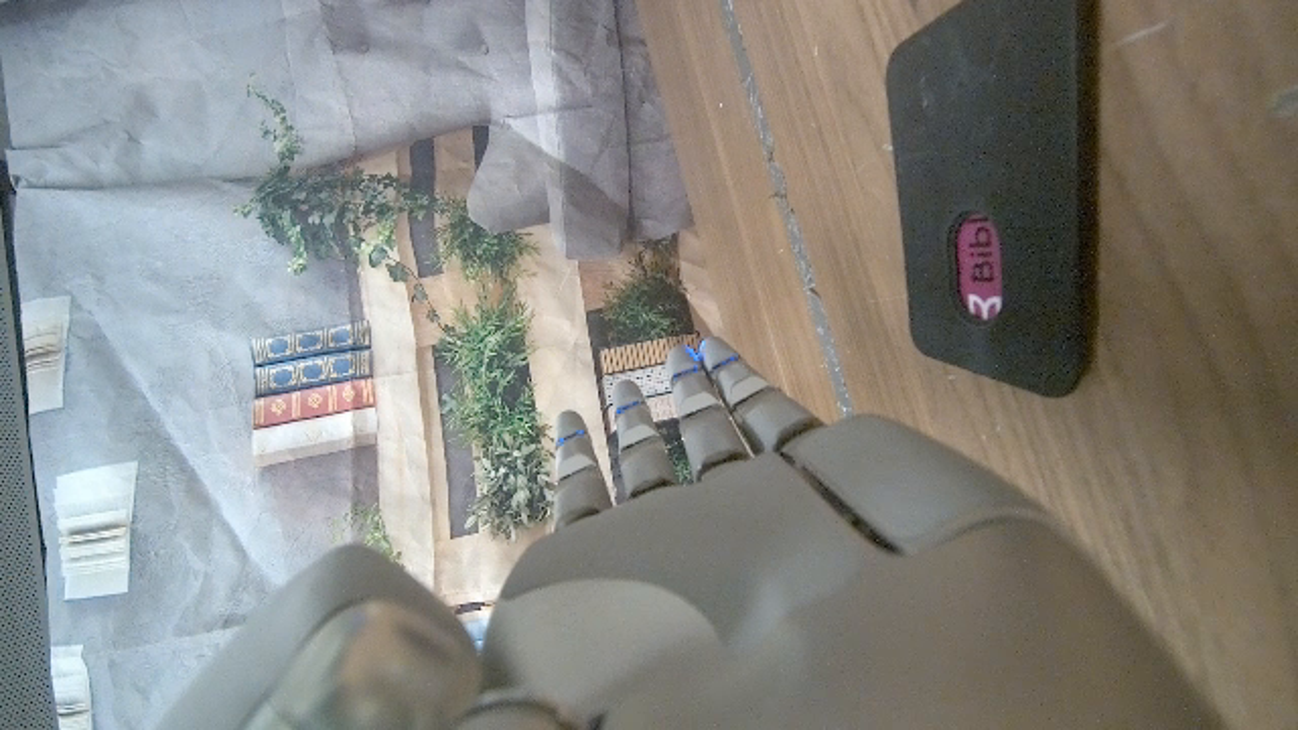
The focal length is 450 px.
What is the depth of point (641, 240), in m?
0.536
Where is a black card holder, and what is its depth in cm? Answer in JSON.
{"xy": [998, 193], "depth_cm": 12.2}
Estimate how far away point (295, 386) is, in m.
0.519
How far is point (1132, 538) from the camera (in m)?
0.115
